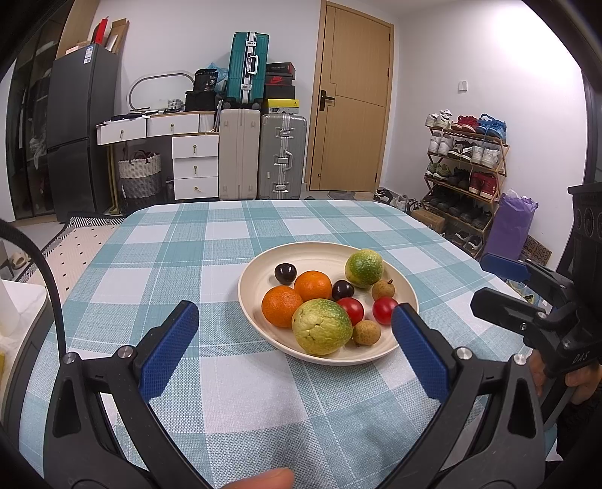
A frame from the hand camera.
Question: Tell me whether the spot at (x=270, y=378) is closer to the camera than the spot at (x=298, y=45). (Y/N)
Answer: Y

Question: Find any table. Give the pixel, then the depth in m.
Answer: (x=211, y=241), 0.41 m

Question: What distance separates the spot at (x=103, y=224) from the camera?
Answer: 1.45 m

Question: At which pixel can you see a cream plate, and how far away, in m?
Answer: (x=301, y=256), 0.36 m

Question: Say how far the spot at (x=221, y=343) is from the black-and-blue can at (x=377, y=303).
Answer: not in frame

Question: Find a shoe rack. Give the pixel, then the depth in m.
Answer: (x=463, y=158), 1.40 m

